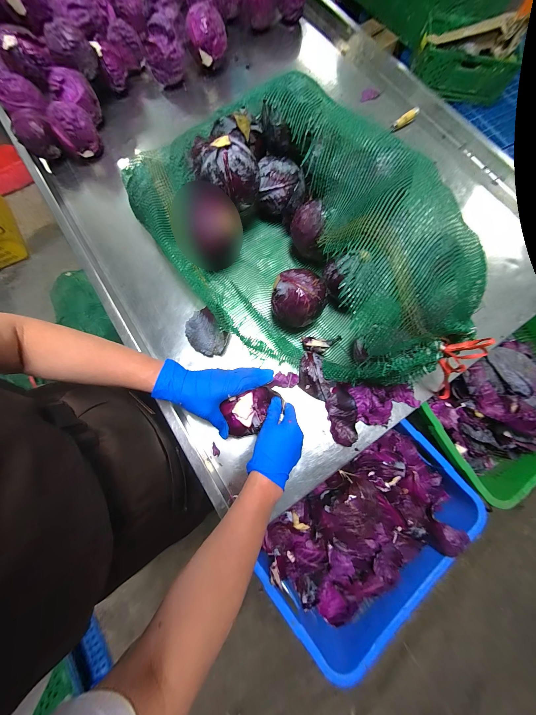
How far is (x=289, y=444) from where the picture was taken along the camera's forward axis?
0.356 metres

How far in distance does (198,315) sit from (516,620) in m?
1.811

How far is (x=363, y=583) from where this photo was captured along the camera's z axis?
622 millimetres

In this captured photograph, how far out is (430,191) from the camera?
1.302ft

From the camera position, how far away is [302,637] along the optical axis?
55.9cm

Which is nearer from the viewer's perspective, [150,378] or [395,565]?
[150,378]

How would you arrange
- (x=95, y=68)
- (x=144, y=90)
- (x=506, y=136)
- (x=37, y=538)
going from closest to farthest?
(x=37, y=538), (x=95, y=68), (x=144, y=90), (x=506, y=136)

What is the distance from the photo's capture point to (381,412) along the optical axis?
451mm

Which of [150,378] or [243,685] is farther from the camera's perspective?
[243,685]

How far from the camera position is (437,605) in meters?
1.110

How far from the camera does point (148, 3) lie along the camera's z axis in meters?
0.669

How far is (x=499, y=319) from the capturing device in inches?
21.59

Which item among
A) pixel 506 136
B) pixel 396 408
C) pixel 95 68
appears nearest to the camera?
pixel 396 408

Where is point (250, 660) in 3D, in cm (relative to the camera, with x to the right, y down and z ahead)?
(-8.5, 144.0, 107.3)

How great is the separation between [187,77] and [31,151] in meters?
0.511

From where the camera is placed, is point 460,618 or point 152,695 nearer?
point 152,695

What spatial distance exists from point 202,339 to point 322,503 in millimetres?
497

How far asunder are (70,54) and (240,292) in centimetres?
70.5

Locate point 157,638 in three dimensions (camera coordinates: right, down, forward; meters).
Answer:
(-0.111, 0.283, 0.228)

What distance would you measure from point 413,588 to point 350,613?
18.8cm

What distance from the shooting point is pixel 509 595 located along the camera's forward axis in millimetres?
1029

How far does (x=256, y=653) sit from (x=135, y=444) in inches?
58.45

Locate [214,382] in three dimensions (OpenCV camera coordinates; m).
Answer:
(-0.087, 0.041, 0.364)
